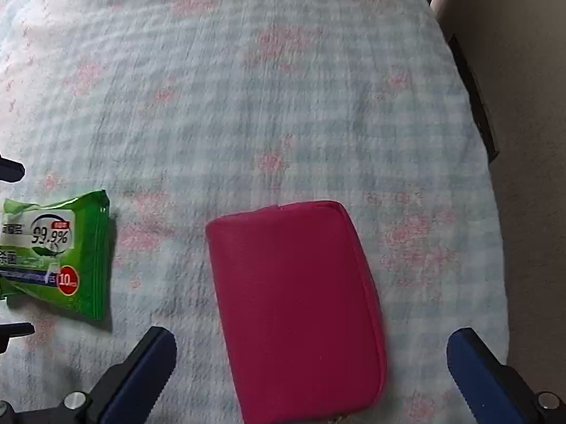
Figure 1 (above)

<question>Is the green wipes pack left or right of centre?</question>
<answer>left</answer>
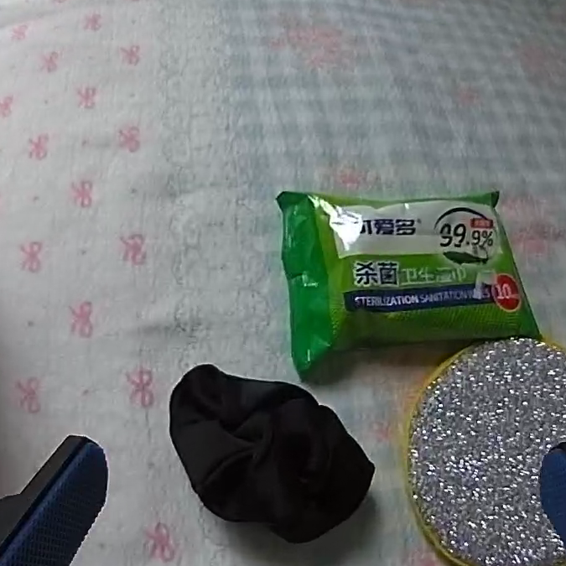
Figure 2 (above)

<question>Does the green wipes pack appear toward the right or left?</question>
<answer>right</answer>
